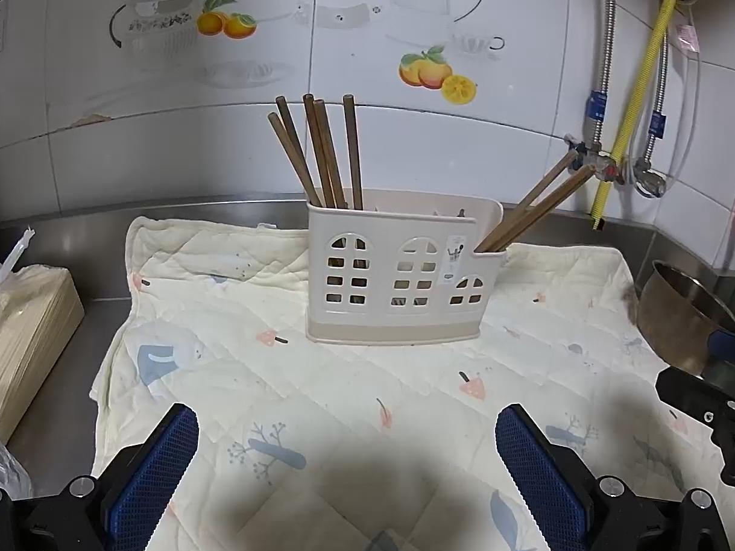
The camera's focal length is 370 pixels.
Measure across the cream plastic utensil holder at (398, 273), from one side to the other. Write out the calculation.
True size ≈ 15.5 cm
Edges: (405, 344), (407, 192)
Apparent size = √((407 − 405)² + (344 − 192)²) = 152 px
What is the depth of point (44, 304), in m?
0.306
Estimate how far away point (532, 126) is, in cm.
41.0
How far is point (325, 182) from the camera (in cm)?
27.7
